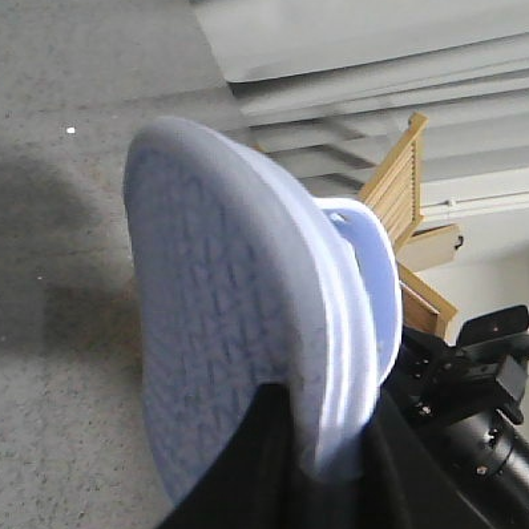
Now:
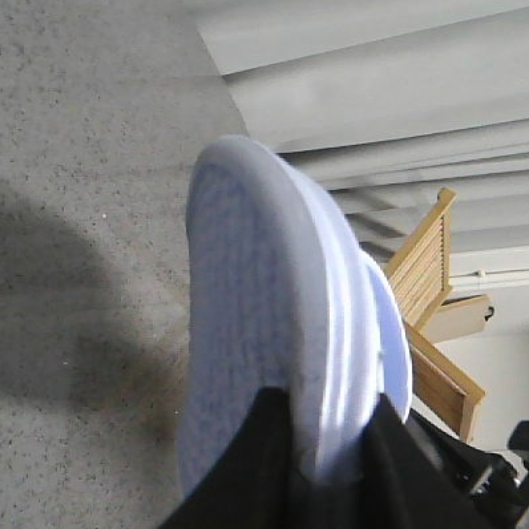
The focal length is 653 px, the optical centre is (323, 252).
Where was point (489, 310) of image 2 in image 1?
[459, 239]
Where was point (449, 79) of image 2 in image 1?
out of view
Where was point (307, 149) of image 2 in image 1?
[276, 77]
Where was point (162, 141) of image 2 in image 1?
[124, 66]
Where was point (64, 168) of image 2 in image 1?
[23, 92]
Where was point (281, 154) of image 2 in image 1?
[246, 83]
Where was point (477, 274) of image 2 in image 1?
[447, 203]
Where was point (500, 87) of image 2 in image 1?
[472, 4]
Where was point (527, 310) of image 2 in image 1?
[495, 236]
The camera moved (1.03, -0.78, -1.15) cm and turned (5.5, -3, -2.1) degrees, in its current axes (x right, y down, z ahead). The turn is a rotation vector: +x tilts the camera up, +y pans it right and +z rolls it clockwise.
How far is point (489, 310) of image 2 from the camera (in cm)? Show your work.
Match in image 1: (459, 239)
Lens distortion: small
Corrected for the turn = (459, 239) rotated by (-5.5, 3, 2.1) degrees = (495, 308)
Parallax in x = 495 - 489 = 6 px, too small to triangulate
Depth ≈ 163.8 cm
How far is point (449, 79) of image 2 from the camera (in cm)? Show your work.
Match in image 1: out of view, so can't triangulate
Depth ≈ 80.5 cm
